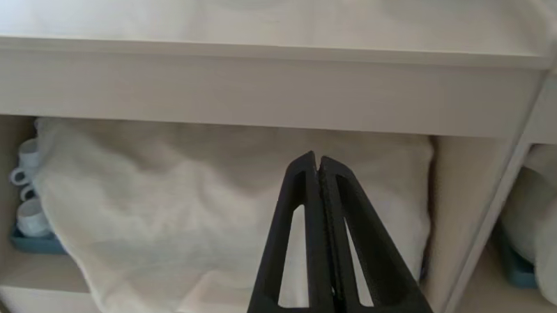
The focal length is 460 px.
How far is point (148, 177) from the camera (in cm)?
78.6
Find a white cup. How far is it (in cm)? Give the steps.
Position in the image: (35, 228)
Edges: (24, 202), (37, 237)
Apparent size = √((37 − 24)² + (237 − 202)²) = 37 px
Physical size ≈ 7.2 cm
Distance from the camera = focal length × physical size / apparent size = 460 × 7.2 / 37 = 89.5 cm
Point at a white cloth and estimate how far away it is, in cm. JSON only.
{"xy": [158, 189], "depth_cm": 78.0}
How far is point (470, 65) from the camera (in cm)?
45.4
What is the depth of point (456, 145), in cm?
68.0
